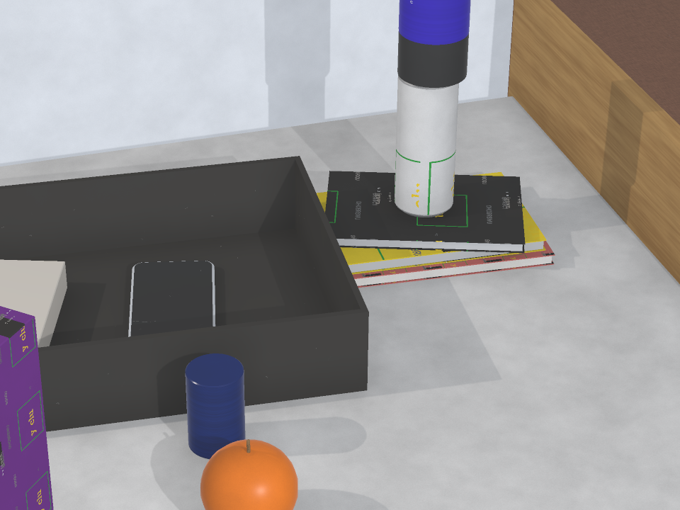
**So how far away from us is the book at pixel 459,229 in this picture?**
1.58 meters

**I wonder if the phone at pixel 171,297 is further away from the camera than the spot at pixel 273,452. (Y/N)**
Y

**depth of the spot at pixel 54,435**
1.37 meters

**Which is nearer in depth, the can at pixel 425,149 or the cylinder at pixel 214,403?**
the cylinder

